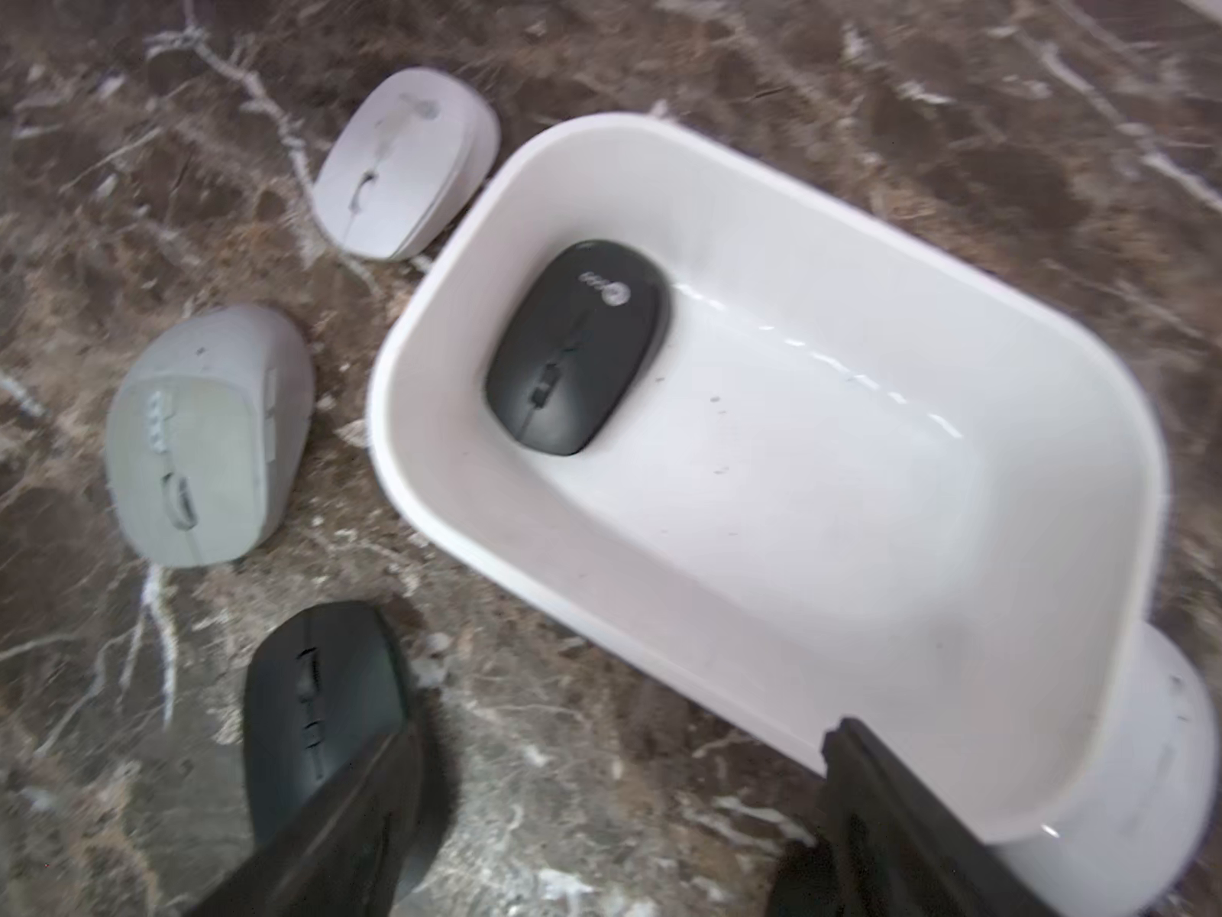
The maximum extent of the mouse is roughly 9 centimeters.
The Euclidean distance from the shallow white plastic storage box at pixel x=758, y=199 to the mouse at pixel x=578, y=348 measures 9 centimeters.
A grasp on the mouse requires a jaw opening of about 6 centimeters.
